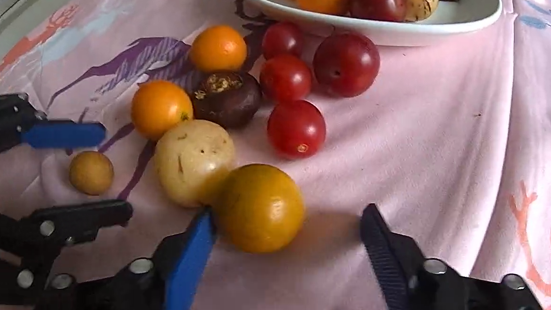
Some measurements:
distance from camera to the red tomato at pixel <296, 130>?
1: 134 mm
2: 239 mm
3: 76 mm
1: 134 mm

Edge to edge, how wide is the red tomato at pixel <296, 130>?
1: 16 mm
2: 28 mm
2: 28 mm

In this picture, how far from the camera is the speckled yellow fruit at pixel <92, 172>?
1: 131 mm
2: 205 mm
1: 131 mm

